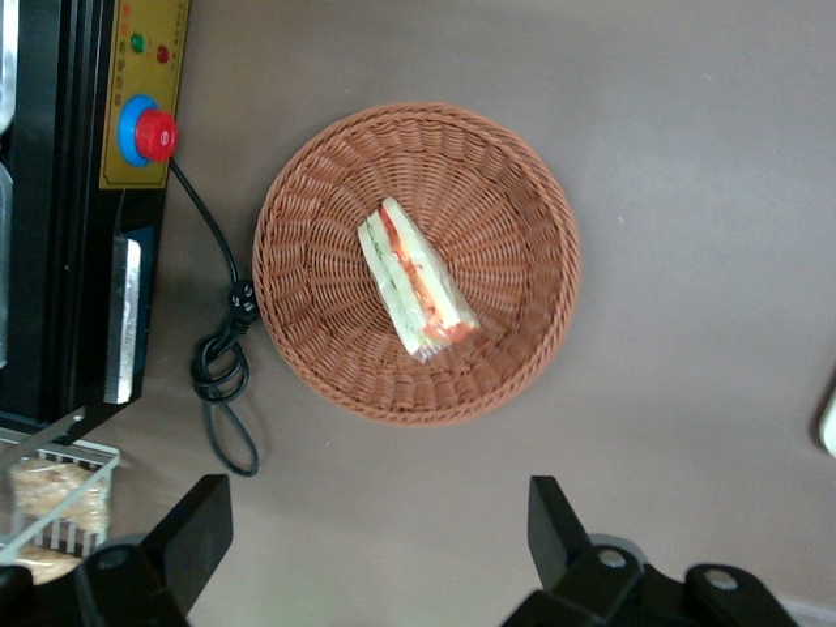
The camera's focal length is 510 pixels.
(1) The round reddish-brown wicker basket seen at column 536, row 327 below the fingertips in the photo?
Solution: No.
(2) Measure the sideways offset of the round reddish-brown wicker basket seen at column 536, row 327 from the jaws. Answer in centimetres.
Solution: 12.1 centimetres right, more or less.
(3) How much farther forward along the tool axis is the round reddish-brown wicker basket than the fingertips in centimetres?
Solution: 31.5 centimetres ahead.
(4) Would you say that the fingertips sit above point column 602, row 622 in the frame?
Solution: Yes.
